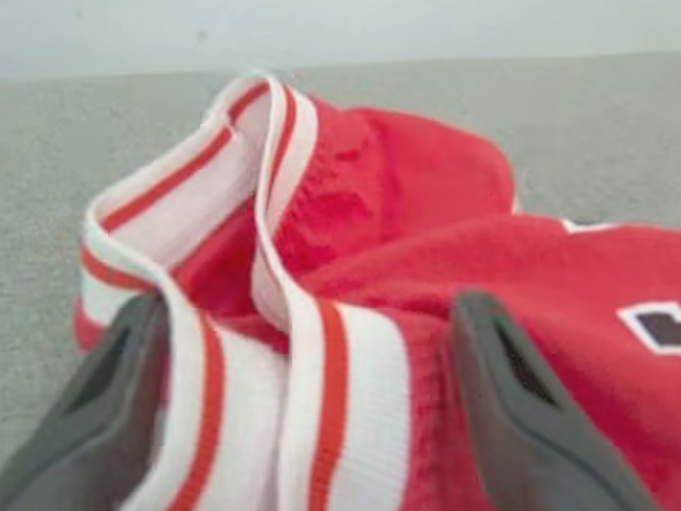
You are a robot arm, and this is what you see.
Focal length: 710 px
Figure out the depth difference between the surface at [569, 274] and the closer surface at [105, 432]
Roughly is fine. 0.06 metres
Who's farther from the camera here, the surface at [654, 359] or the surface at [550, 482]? the surface at [654, 359]
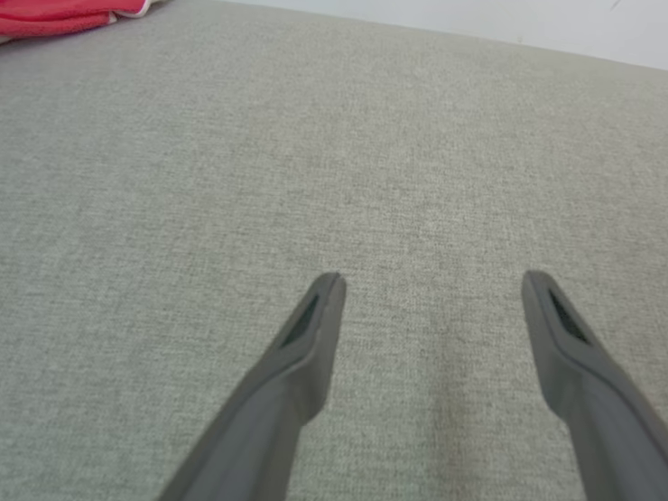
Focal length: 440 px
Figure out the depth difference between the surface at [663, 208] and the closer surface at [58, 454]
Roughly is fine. 0.05 metres
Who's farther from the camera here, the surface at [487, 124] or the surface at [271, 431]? the surface at [487, 124]
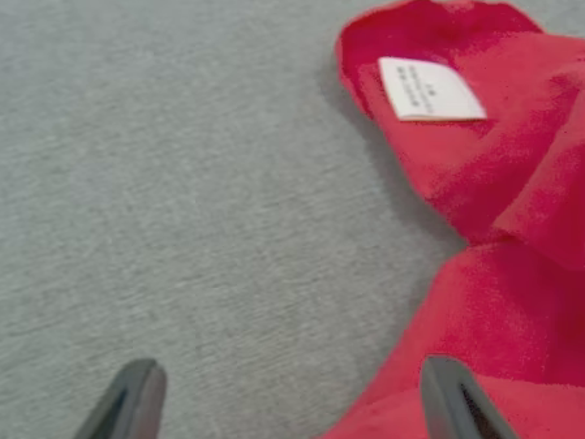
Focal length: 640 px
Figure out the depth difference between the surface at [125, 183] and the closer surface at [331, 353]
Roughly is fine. 0.03 metres
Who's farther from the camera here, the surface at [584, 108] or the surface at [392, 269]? the surface at [392, 269]
